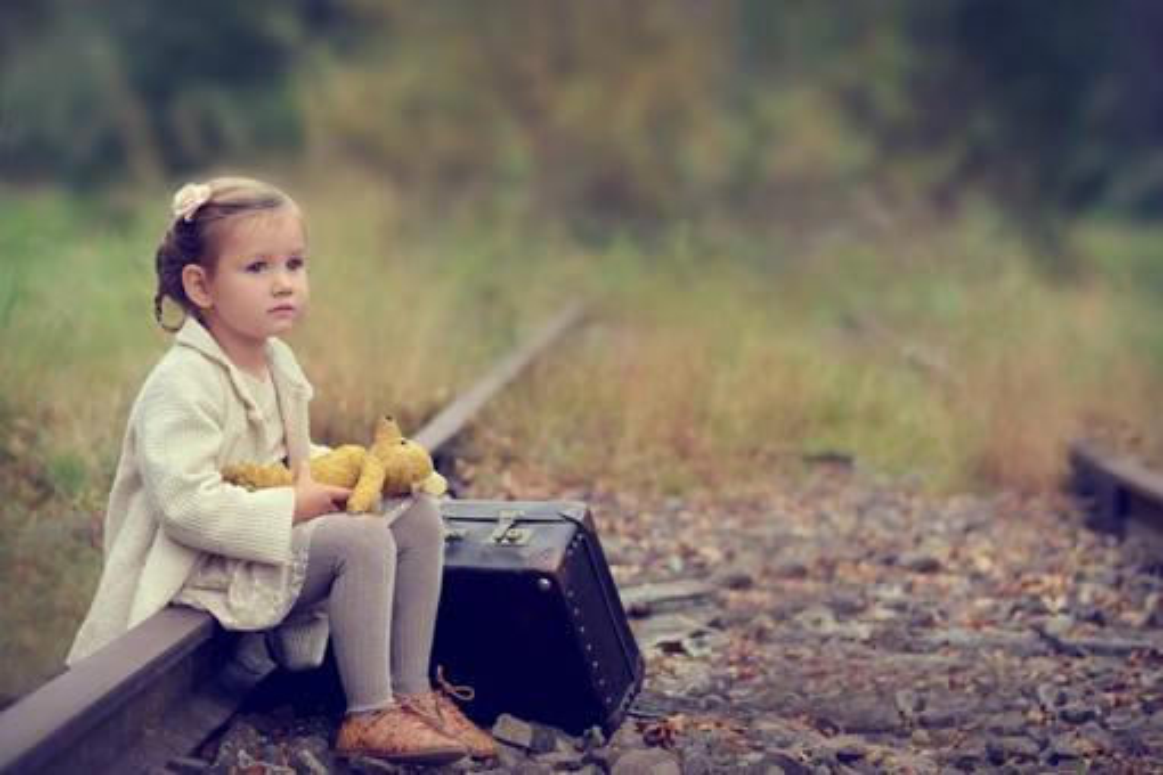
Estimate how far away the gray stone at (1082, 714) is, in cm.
443.0
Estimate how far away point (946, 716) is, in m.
4.40
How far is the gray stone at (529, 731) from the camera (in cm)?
391.1
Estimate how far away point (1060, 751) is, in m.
4.11
